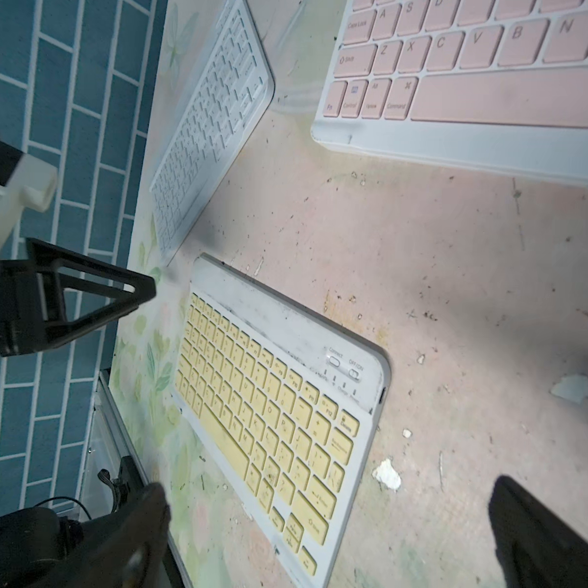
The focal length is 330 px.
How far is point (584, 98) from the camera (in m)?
0.12
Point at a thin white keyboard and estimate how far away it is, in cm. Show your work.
Pixel: (233, 92)
Endpoints: (161, 262), (256, 32)
Size in the image = sqrt((256 - 161)^2 + (262 - 32)^2) = 249 px
Physical size: about 25.7 cm
Distance = focal length * physical size / size in the image = 330 * 25.7 / 249 = 34.1 cm
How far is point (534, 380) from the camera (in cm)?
13.0
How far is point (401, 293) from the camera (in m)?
0.17
